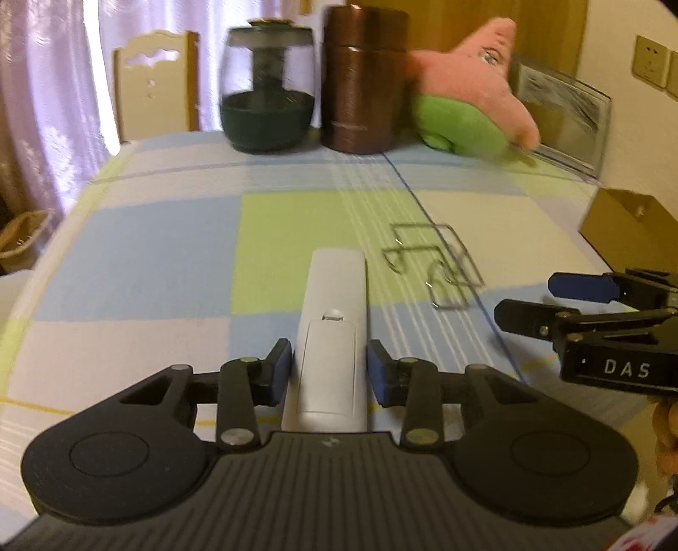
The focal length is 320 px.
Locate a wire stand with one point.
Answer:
(437, 265)

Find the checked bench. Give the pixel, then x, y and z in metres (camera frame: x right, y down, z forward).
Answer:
[148, 254], at (-0.145, -0.011, 0.225)

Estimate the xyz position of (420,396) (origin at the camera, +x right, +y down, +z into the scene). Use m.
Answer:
(0.024, 0.034, 0.078)

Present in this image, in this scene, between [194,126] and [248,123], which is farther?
[194,126]

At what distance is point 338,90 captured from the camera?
1.099ft

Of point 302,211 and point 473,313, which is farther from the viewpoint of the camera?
point 302,211

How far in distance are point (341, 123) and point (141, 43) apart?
0.908 m

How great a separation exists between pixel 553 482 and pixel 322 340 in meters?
0.123

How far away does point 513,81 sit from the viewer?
0.408 metres

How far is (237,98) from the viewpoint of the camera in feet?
1.083

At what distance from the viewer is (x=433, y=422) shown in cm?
6.5

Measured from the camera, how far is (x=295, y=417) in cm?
12.0

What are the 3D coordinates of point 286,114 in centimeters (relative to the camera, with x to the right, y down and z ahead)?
(-5.0, -18.0, 33.4)

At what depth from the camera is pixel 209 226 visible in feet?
0.838

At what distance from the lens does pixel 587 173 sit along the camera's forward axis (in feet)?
1.366

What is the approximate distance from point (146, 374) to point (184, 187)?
0.213m

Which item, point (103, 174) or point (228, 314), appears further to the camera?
point (103, 174)

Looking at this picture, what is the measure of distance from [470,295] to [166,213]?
0.272 m

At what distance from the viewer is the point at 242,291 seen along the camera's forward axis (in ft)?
0.677
